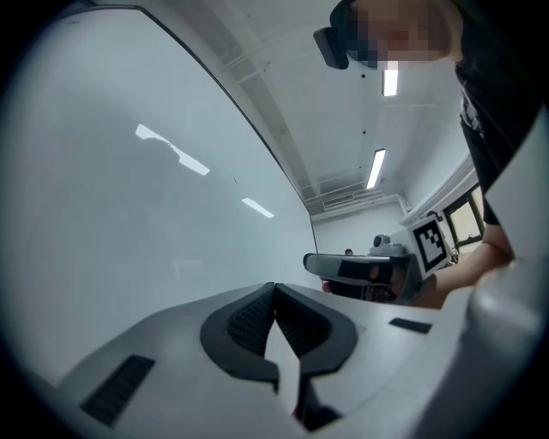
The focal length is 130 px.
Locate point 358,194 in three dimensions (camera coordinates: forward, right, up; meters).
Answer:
(3.494, 2.519, 0.774)

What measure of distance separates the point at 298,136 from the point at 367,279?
2590 millimetres

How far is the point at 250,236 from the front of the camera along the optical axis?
8.32 inches

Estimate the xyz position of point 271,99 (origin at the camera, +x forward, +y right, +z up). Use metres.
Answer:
(1.539, -0.051, 1.810)

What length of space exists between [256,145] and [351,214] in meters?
4.35

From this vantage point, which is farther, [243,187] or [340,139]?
[340,139]

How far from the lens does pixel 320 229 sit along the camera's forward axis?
407.6 centimetres

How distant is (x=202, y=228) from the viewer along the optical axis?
131 mm

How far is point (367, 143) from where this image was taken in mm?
2237

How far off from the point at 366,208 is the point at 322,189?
163.9 cm

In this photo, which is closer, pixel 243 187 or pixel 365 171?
pixel 243 187

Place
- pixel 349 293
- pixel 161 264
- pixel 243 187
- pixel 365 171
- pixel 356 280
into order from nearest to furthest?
pixel 161 264, pixel 356 280, pixel 349 293, pixel 243 187, pixel 365 171

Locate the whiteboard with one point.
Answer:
(129, 213)

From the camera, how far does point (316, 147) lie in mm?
2373

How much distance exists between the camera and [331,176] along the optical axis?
3.23 metres

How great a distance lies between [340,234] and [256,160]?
4075 mm

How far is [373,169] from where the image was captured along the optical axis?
213.8 cm

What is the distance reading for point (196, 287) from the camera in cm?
10.6
